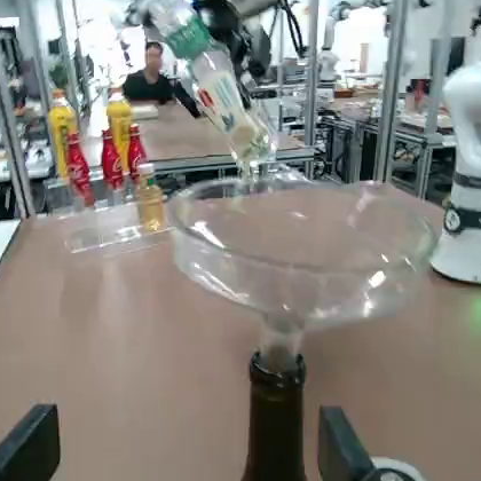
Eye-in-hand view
Pointing the fingers straight at the bottle at column 273, row 468 calls for a shift of 1.6 in to the right and 3.0 in down.
Compared with the fingertips, the funnel at column 299, row 244 sits off to the side by 2.0 in to the right.
The approach-axis offset between the TCP and the bottle at column 273, row 468 is 3.5 in.
The funnel at column 299, row 244 is at a depth of 8.9 in.
